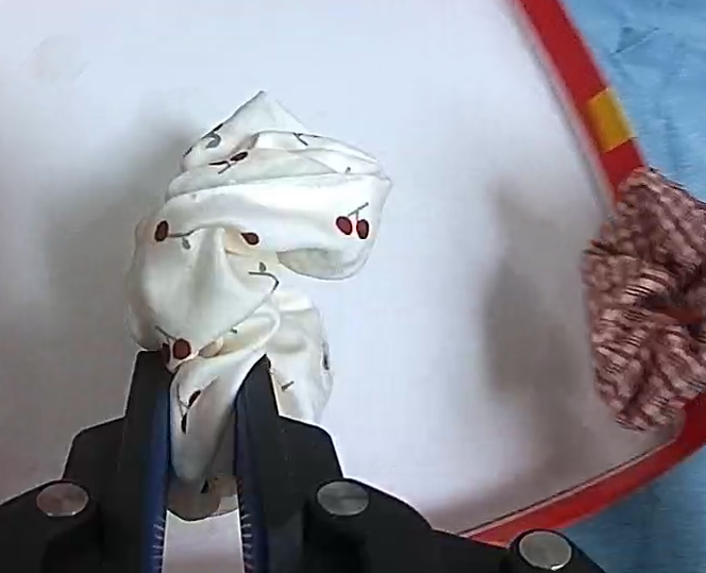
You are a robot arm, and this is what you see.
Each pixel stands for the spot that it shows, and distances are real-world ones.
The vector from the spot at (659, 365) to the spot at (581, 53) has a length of 0.155 meters.
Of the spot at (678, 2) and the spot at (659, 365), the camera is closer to the spot at (659, 365).
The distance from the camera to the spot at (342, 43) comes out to 0.238 meters.
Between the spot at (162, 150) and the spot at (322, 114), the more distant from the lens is the spot at (322, 114).
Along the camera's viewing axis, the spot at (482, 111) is 0.254 meters out.
